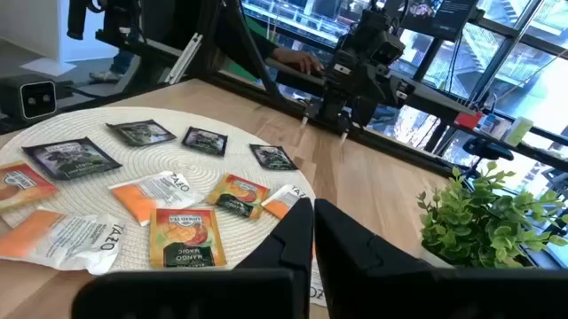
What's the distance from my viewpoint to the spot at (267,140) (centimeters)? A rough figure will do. It's 55 centimeters away.
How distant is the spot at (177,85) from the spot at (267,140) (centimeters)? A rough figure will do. The distance is about 26 centimeters.
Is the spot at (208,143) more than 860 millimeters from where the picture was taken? no
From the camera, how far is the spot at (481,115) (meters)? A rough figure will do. I'd estimate 2.16 meters.
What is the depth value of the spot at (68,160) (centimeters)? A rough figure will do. Roughly 30 centimeters from the viewpoint.
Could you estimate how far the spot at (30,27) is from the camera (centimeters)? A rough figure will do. Looks like 183 centimeters.
